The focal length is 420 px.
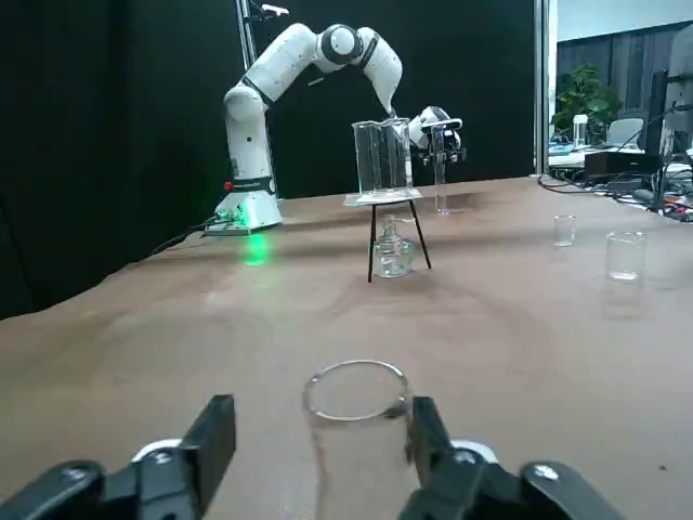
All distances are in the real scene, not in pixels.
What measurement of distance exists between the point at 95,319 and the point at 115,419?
328mm

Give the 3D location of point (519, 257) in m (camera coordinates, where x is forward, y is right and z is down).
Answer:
(0.726, 0.297, -0.008)

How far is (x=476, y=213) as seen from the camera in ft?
3.729

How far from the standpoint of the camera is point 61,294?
0.810 m

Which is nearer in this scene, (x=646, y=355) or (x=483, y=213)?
(x=646, y=355)

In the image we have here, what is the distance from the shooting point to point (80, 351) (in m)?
0.545

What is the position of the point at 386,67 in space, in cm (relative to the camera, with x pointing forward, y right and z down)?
(132.7, 12.1, -61.7)

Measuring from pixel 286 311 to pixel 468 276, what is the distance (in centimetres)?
28.6

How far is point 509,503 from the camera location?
94mm

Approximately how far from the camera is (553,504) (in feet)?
0.282

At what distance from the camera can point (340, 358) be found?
45.6 centimetres

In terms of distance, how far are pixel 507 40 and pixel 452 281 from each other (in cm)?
137.9

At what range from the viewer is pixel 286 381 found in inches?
16.55

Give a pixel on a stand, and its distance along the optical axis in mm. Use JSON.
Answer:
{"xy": [384, 199], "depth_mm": 637}

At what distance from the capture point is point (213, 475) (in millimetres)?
123

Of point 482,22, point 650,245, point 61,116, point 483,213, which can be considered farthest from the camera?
point 482,22

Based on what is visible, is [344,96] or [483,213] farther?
[344,96]

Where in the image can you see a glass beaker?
(382, 163)

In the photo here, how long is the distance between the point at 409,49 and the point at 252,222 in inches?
39.53
